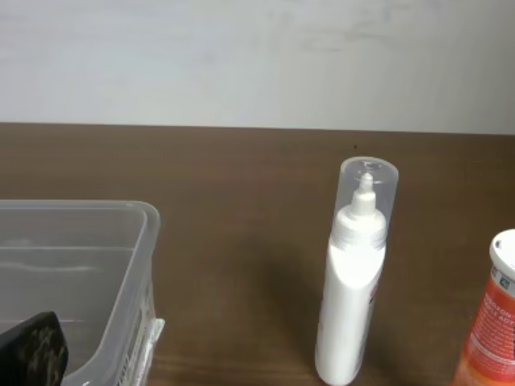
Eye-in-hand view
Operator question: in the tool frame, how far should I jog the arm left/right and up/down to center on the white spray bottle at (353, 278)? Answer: 4.1 cm right and 7.0 cm down
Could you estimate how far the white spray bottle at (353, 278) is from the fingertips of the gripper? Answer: 13.8 cm
